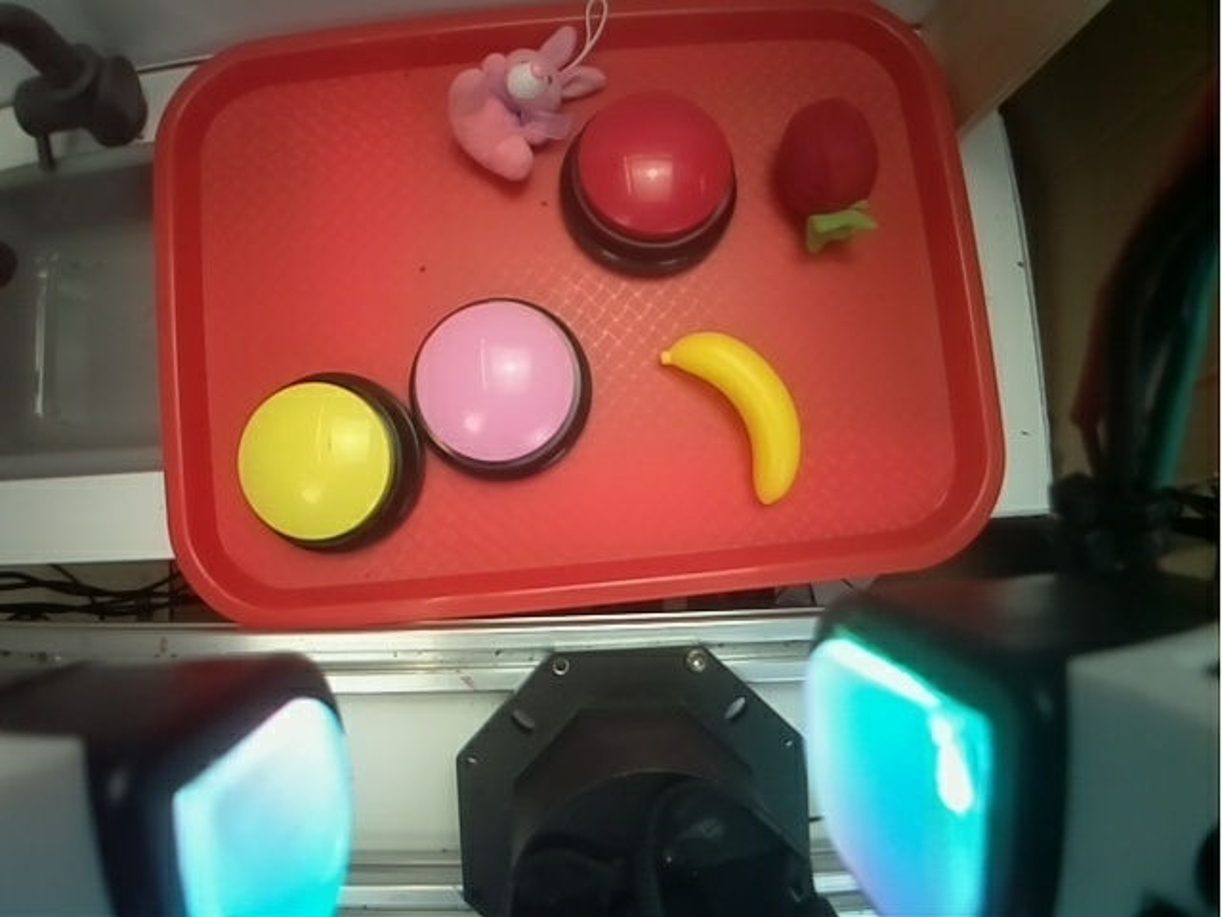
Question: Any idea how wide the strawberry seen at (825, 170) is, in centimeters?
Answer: It measures about 4.9 cm.

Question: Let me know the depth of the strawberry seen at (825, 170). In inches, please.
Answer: That's 11.4 in.

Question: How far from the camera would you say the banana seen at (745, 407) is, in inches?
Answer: The banana seen at (745, 407) sits about 11.9 in away.

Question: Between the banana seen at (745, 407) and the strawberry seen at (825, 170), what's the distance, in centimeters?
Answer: About 11.8 cm.

